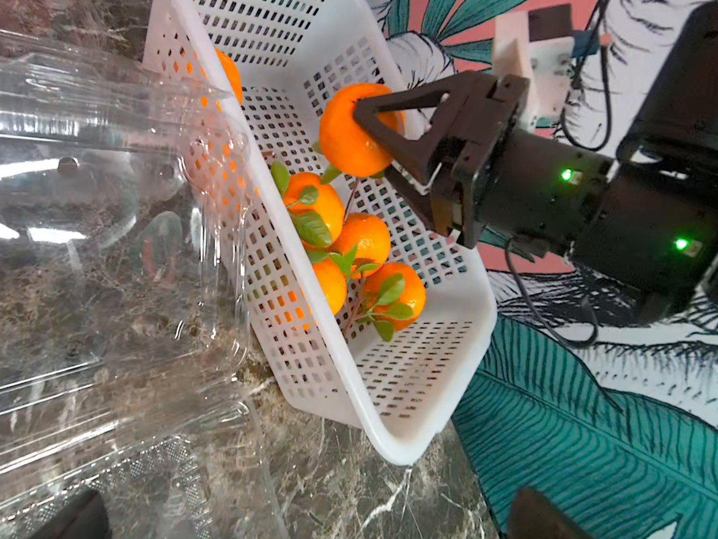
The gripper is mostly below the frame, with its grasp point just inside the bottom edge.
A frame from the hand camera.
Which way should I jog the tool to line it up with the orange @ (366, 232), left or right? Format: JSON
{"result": "right"}
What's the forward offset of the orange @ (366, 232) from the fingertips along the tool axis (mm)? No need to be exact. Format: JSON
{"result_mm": 275}
